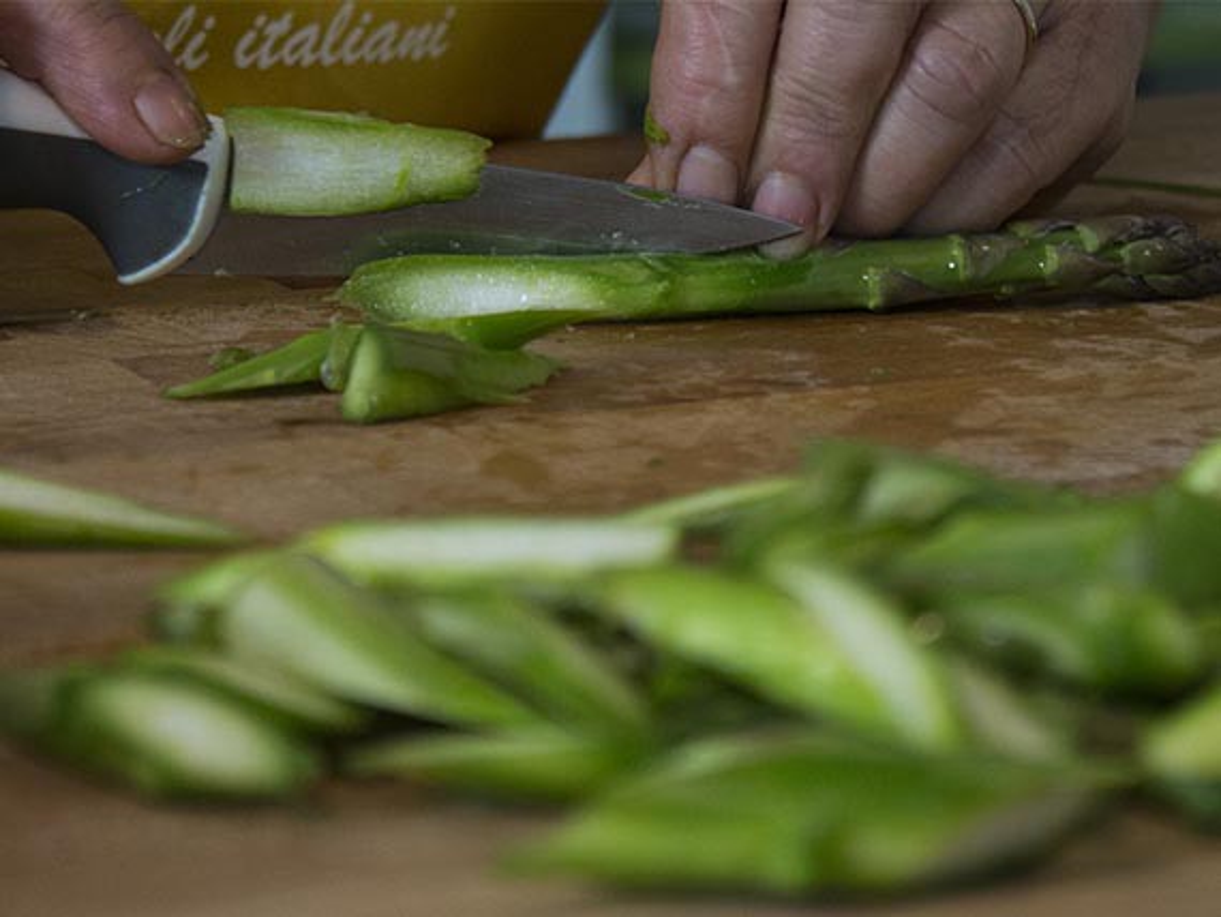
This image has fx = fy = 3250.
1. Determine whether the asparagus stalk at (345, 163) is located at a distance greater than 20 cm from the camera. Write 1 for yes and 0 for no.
1
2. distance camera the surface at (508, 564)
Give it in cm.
I'd say 39.2 cm.
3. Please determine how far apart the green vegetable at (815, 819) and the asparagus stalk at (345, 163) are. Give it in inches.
Approximately 8.9 in.
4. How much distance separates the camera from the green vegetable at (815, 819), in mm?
Its depth is about 344 mm.
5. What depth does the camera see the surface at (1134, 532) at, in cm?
I'd say 38.3 cm.
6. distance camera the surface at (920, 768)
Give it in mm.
About 346 mm from the camera.
